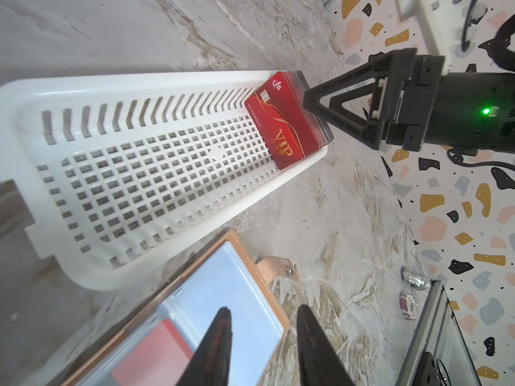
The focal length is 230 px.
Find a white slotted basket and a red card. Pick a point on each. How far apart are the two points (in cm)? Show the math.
White slotted basket: pixel (7, 115), depth ≈ 10.5 cm
Red card: pixel (152, 351), depth ≈ 14.6 cm
Gap in the image plane ≈ 13.5 cm
Depth gap = 14.6 − 10.5 = 4.1 cm
Straight-line distance = √(gap in the image plane² + depth gap²) = √(13.5² + 4.1²) = 14.1 cm
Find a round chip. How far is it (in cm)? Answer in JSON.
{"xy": [408, 305], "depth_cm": 38.7}
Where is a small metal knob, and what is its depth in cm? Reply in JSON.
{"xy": [414, 282], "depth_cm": 42.1}
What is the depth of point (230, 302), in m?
0.184
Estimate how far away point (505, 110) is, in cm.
16.9
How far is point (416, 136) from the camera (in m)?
0.181
